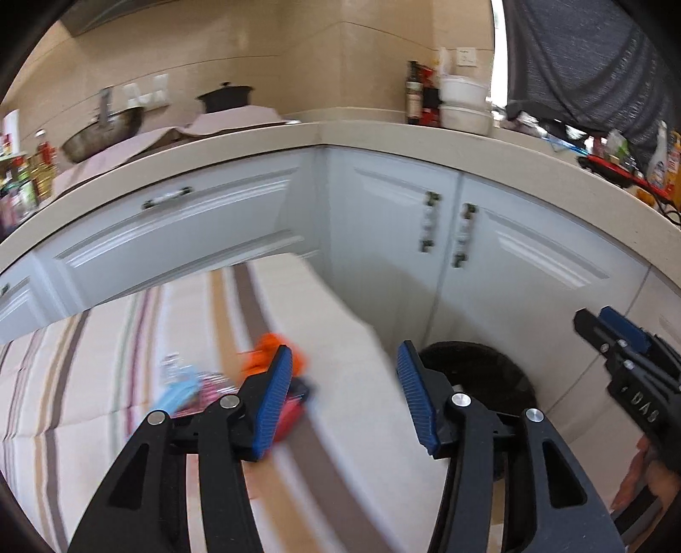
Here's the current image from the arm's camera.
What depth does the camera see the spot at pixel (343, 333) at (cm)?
~24.7 cm.

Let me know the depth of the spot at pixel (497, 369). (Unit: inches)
~16.4 in.

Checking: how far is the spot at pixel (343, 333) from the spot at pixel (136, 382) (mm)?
~218 mm.

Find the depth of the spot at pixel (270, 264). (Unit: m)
~0.352 m.

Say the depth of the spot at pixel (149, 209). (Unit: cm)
~43.6 cm.

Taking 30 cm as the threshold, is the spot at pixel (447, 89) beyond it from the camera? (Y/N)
Y.

